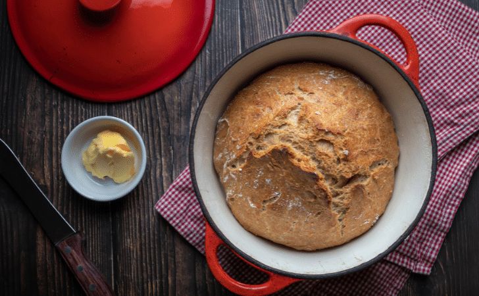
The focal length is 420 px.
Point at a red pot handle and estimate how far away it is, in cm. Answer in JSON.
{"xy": [391, 27], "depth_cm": 40.7}
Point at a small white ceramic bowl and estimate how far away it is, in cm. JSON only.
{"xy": [85, 176], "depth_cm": 49.9}
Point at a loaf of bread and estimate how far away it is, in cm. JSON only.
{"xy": [306, 156], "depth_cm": 39.8}
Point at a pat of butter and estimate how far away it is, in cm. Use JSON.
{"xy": [110, 157], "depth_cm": 47.2}
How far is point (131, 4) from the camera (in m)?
0.456
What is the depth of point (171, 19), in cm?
46.8
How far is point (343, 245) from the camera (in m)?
0.436
